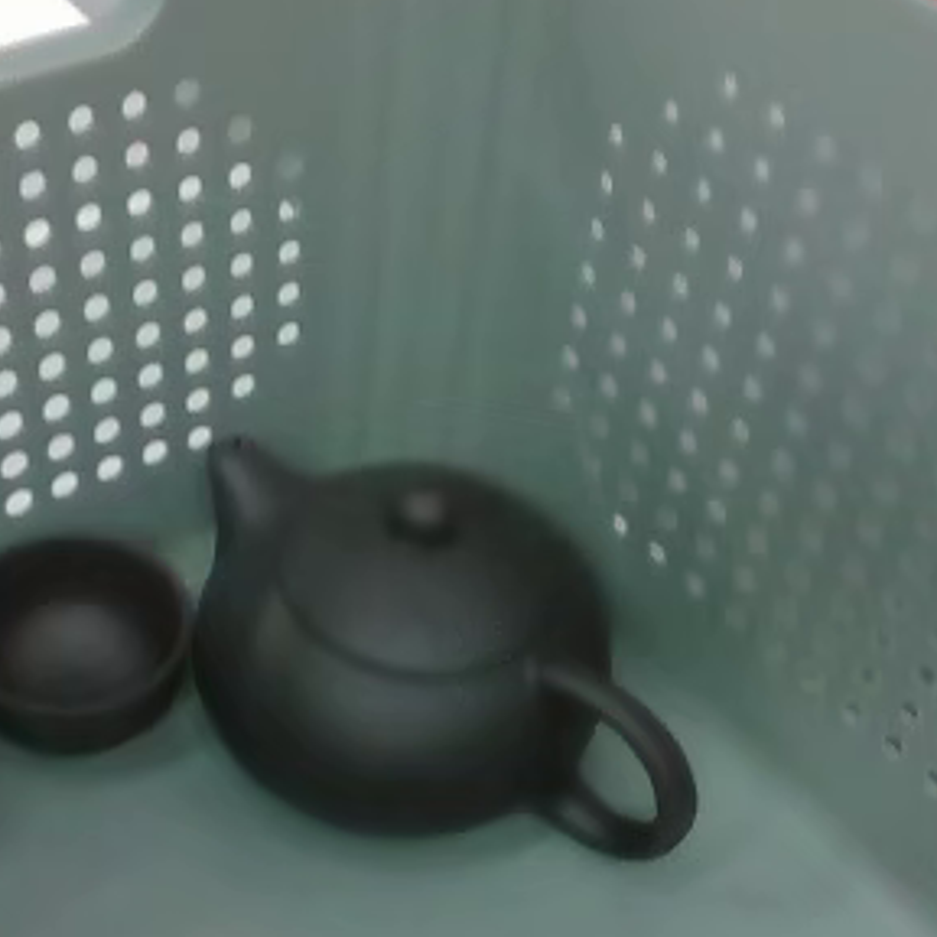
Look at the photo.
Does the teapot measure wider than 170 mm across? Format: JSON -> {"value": false}
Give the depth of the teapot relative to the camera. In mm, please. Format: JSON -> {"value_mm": 371}
